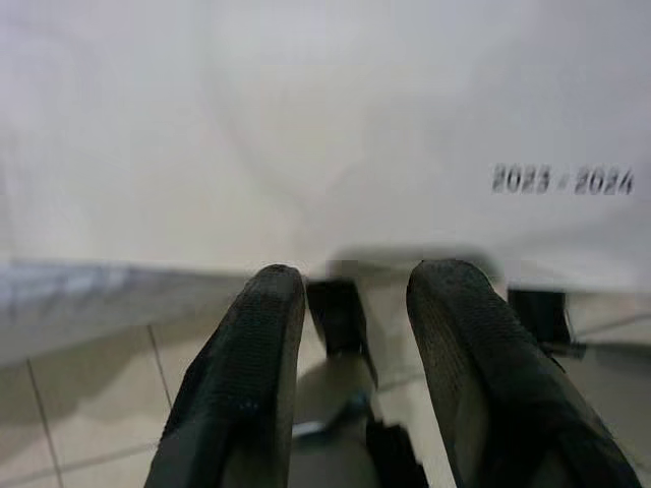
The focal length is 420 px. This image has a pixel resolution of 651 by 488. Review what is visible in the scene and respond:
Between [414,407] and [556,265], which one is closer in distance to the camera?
[556,265]

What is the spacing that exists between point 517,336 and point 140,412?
68.8cm

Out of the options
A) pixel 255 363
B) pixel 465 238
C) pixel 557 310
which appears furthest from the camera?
pixel 557 310

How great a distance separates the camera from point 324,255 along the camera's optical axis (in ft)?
0.39

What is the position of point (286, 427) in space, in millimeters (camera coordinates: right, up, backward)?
(-7, -31, -71)

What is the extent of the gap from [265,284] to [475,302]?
0.152ft

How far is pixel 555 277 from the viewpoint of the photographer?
113mm

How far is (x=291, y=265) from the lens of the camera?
11.9 centimetres

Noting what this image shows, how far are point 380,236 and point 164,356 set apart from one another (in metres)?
0.59

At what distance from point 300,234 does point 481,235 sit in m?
0.05

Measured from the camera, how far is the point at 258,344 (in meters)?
0.07

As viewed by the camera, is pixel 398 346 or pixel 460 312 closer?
pixel 460 312

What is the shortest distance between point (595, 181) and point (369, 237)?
0.06 m

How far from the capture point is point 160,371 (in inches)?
24.52

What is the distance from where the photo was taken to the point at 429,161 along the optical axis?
10.7 cm

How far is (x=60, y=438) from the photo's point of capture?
2.093 feet

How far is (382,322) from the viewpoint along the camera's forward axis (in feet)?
1.96

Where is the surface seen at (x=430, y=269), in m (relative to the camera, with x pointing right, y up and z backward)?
(0.023, -0.006, -0.092)

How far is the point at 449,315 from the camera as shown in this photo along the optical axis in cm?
7.4

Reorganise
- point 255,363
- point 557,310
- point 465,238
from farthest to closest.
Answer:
point 557,310 > point 465,238 > point 255,363

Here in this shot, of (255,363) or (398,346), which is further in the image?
(398,346)

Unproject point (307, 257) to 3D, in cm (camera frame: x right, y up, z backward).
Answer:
(-0.6, -0.4, -12.1)

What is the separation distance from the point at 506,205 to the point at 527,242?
1.3 centimetres
